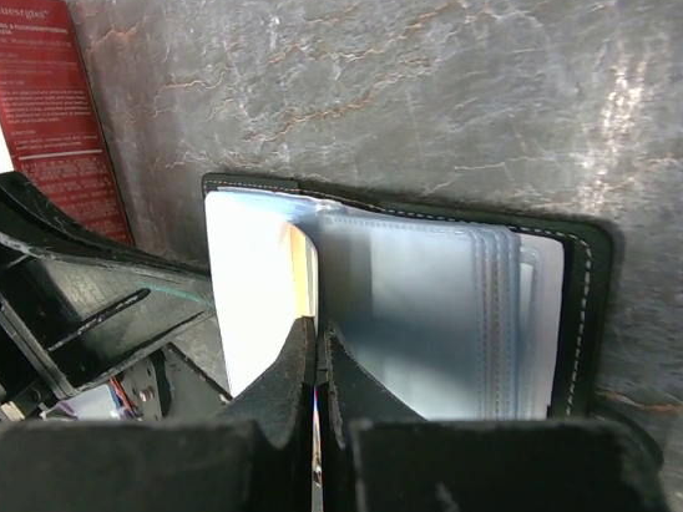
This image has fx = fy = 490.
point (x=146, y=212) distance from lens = 28.4 centimetres.
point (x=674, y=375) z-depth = 10.0 centimetres.
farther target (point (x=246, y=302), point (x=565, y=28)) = Point (x=246, y=302).
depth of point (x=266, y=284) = 18.5 centimetres.
